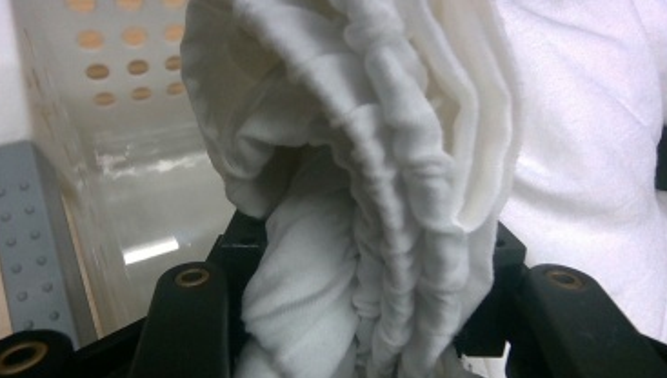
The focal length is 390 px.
dist the spot at pixel <197, 197> to the grey corner post at <22, 228> - 10.2 cm
sensor-to-spot at pixel <418, 344> distance - 7.1 cm
the grey corner post at <22, 228> distance to camera - 7.9 cm
